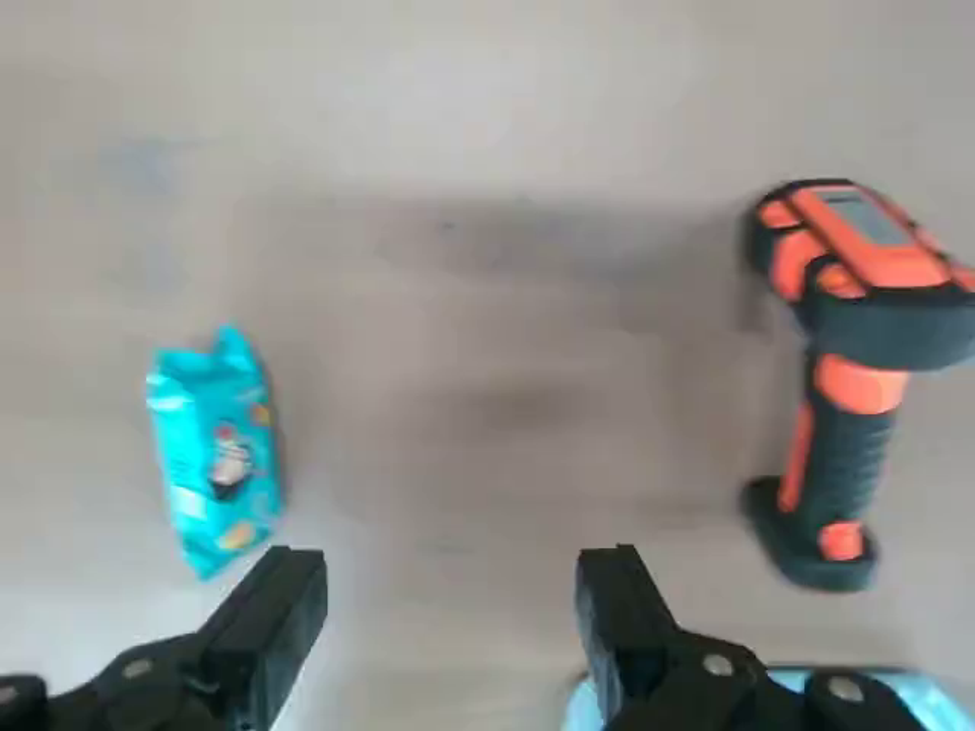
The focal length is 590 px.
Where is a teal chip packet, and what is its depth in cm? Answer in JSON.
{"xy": [207, 399], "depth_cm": 28.7}
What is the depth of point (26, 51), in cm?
26.5
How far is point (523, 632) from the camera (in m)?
0.384
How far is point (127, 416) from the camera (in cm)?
32.7
